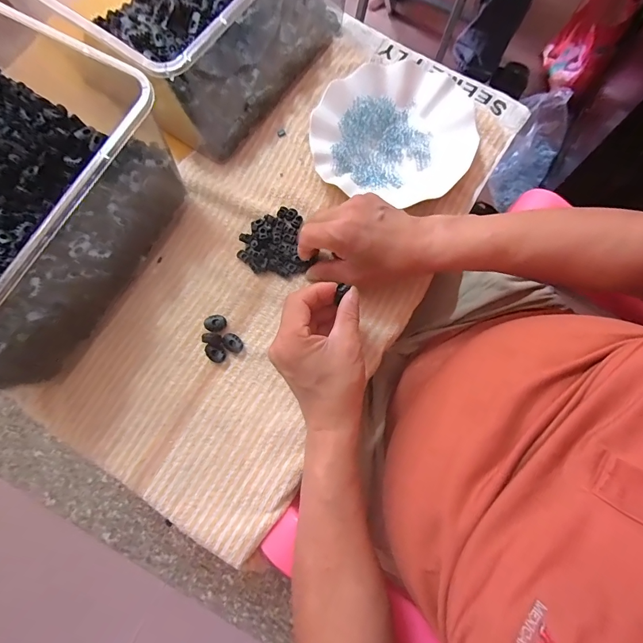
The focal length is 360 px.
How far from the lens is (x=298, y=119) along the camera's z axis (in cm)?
44.0

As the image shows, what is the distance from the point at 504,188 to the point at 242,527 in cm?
96.3

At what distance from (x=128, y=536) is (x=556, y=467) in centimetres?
94.7

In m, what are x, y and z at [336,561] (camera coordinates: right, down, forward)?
(0.012, 0.192, 0.278)

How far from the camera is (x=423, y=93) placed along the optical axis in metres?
0.429

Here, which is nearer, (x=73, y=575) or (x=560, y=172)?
(x=560, y=172)

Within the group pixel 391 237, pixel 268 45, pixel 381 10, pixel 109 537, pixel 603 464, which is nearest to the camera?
pixel 603 464

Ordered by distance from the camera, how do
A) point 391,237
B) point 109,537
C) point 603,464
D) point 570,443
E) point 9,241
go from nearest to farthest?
point 603,464
point 570,443
point 391,237
point 9,241
point 109,537

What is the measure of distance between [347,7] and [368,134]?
45.68 inches

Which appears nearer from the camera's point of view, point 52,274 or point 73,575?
point 52,274

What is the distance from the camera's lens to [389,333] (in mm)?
378

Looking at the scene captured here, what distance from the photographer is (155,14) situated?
1.295 feet

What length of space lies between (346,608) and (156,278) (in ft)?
1.200

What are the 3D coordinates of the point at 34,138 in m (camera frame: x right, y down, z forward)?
(-0.309, -0.196, 0.398)

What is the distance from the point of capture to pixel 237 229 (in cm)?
41.0

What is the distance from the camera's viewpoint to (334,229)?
1.035 ft

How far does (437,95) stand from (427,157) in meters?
0.081

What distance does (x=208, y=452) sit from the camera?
36.0 centimetres

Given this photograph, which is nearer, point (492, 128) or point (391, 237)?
point (391, 237)

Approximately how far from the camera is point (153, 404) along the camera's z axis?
37.5 centimetres

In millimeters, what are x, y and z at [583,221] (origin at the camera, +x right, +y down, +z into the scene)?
(239, -90, 321)

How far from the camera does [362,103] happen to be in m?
0.429

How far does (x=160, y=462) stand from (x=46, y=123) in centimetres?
38.2
